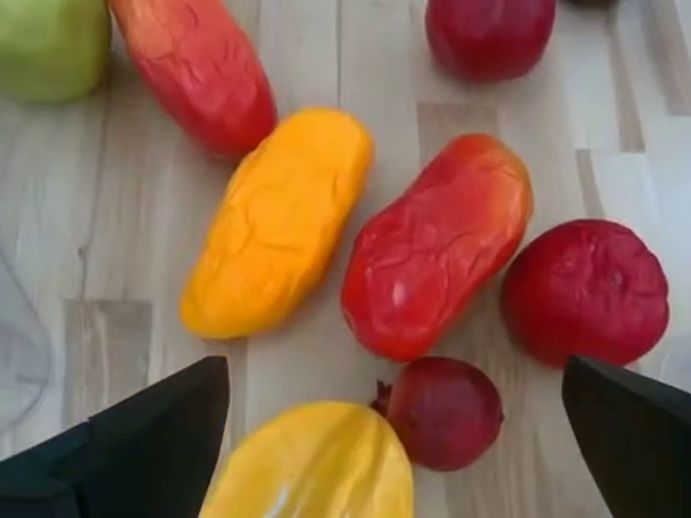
Let me know the depth of the small dark red pomegranate at <439, 405>. -> about 20.6 cm
Say whether the arm needs to shift left or right to align with the yellow fruit at <295, 187>. -> left
In the gripper's own frame, what is the left/right and up/down move toward the small dark red pomegranate at <439, 405>? -> 2.3 cm to the right and 5.8 cm down
What's the approach distance from the fingertips to the yellow fruit at <295, 187>? -> about 12.1 cm
